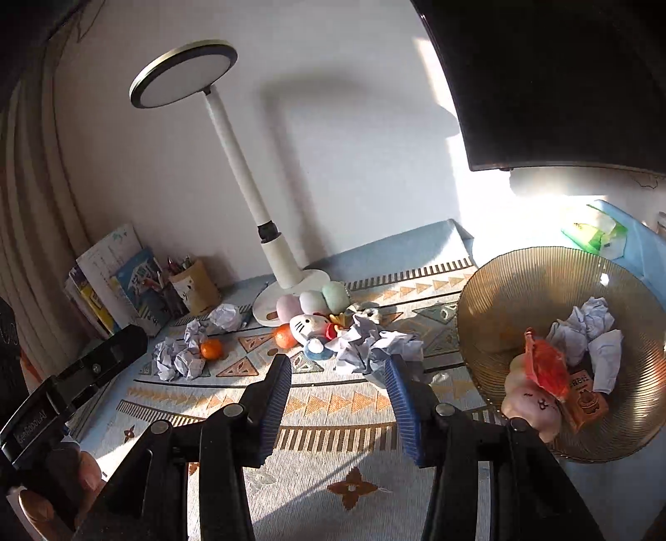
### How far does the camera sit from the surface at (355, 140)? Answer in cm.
38.8 cm.

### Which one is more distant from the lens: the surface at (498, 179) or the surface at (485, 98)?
The surface at (498, 179).

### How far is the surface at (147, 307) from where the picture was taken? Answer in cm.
54.8 cm.

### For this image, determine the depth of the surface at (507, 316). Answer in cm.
26.1 cm.

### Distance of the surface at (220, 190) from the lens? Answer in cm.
47.0 cm.

